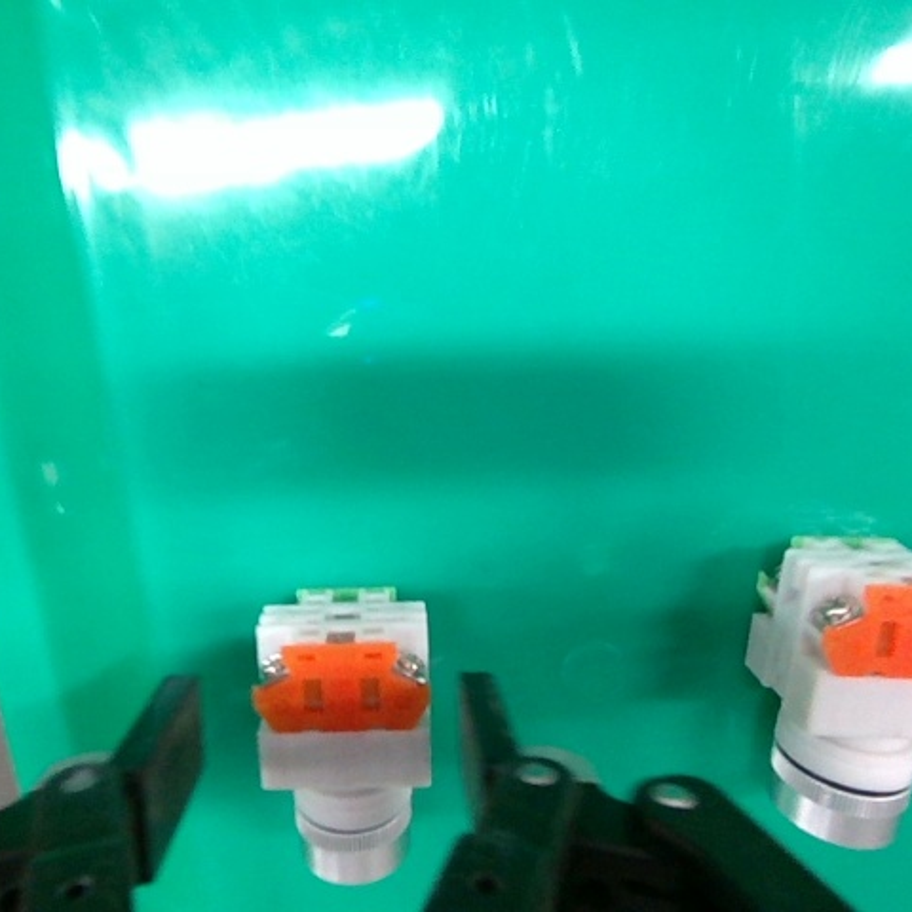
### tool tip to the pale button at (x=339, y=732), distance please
1.4 centimetres

